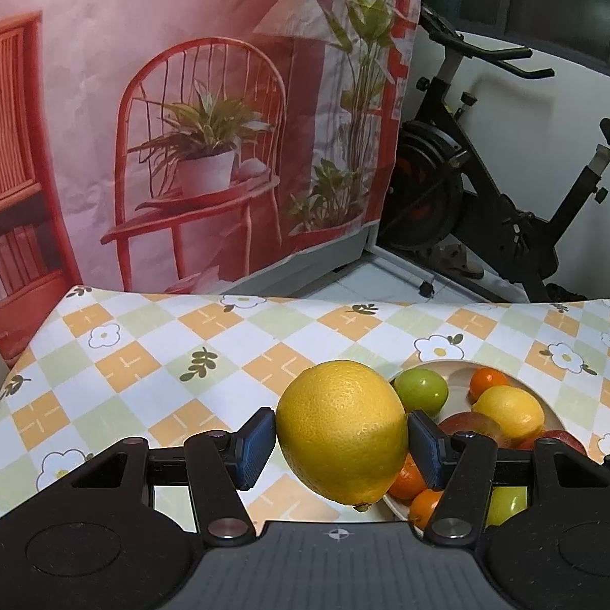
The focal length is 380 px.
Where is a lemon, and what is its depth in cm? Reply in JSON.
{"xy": [342, 436], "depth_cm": 12.9}
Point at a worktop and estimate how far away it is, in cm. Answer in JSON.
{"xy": [154, 359], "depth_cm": 35.5}
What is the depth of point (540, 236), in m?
1.093
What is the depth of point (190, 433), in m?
0.297
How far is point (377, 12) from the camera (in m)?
0.782
